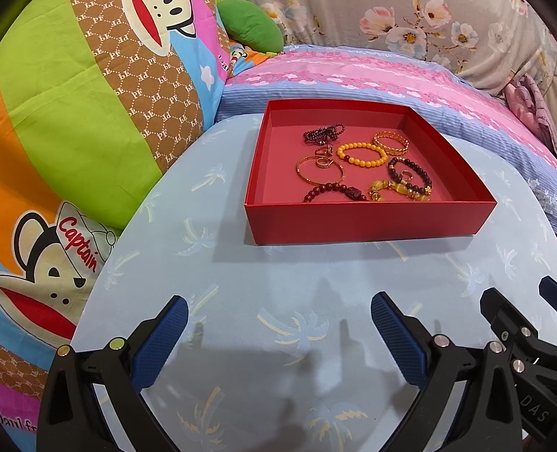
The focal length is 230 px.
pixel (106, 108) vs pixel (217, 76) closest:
Pixel (106, 108)
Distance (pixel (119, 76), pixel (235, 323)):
33 cm
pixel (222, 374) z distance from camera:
13 cm
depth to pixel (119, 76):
19 cm
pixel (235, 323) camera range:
15 cm
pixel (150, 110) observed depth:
25 cm
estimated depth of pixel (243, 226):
21 cm
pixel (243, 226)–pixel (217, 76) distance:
40 cm
